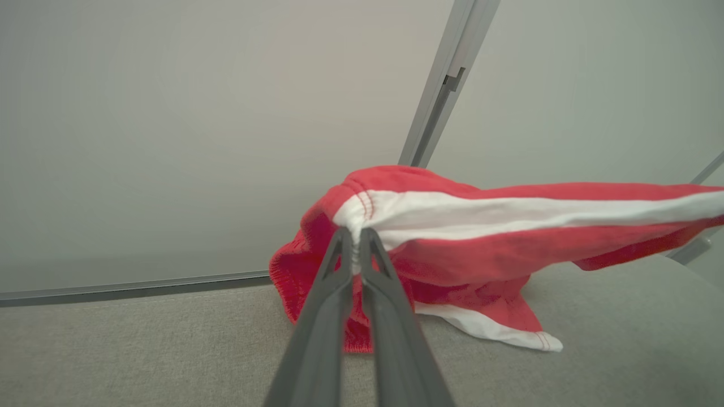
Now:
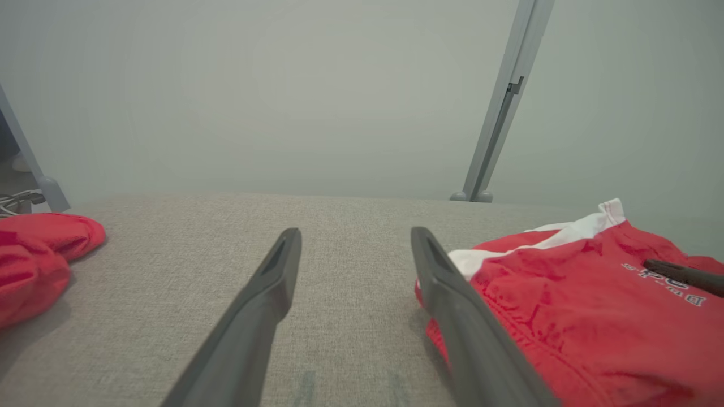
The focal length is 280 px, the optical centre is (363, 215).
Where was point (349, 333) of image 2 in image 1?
out of view
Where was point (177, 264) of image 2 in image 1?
out of view
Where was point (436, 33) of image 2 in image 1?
out of view
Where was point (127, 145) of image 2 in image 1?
out of view
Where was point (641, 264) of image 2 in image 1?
out of view
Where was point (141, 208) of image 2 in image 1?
out of view
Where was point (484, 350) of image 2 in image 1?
on the gripper
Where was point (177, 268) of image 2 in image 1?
out of view
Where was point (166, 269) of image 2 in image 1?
out of view
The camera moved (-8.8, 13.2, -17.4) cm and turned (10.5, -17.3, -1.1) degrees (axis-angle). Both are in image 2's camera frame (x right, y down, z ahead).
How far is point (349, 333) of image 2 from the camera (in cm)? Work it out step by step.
In image 1: out of view, so can't triangulate
Depth by eye ≈ 17.7 cm
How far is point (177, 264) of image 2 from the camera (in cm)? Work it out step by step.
In image 1: out of view, so can't triangulate
Depth by eye ≈ 22.2 cm
